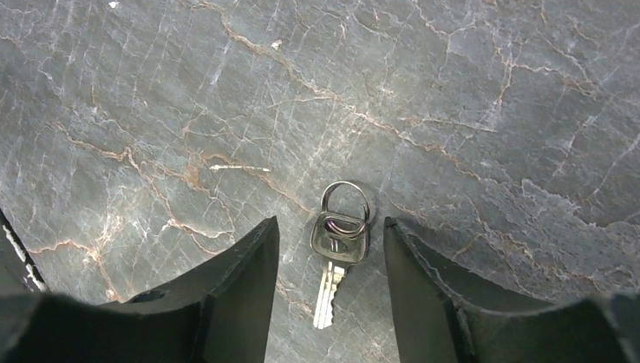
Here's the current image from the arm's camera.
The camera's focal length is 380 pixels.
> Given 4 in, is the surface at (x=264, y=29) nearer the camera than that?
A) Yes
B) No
B
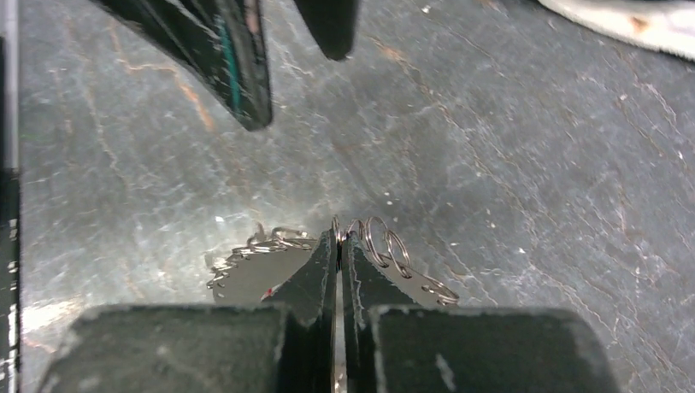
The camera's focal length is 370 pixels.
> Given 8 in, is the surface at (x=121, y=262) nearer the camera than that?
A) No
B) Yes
A
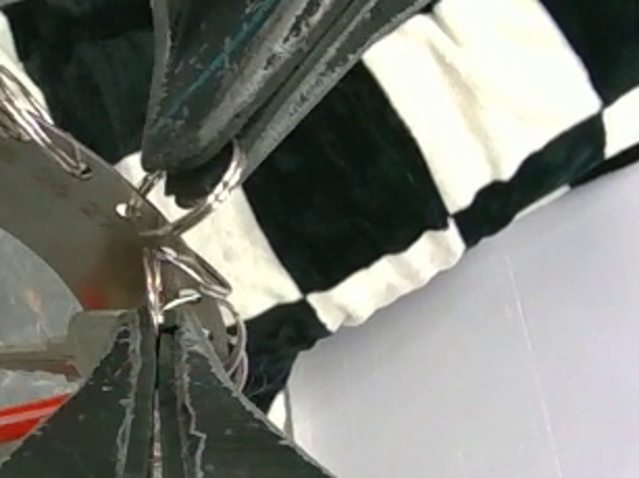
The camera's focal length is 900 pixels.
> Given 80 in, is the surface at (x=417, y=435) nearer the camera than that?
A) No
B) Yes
B
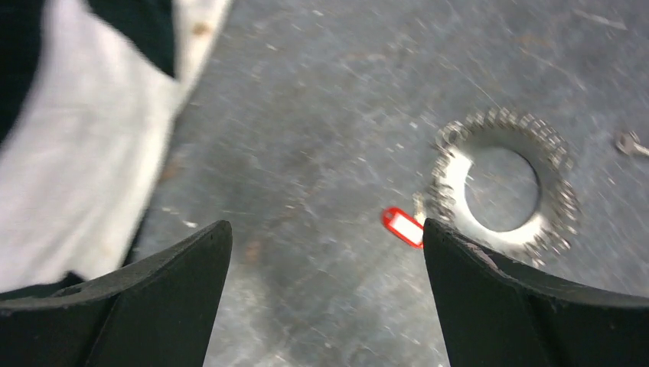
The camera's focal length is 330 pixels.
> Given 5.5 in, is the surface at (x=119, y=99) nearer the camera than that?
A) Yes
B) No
B
